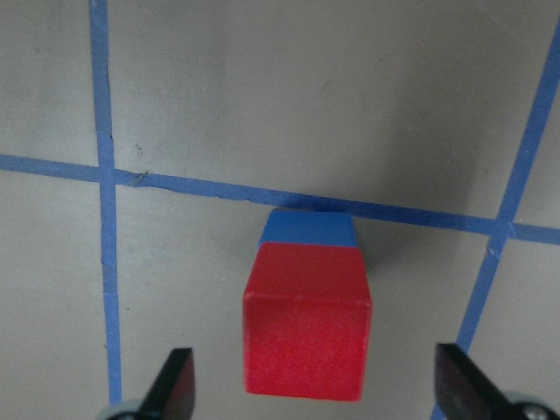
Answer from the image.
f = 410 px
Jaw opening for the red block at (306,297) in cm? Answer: 4.9 cm
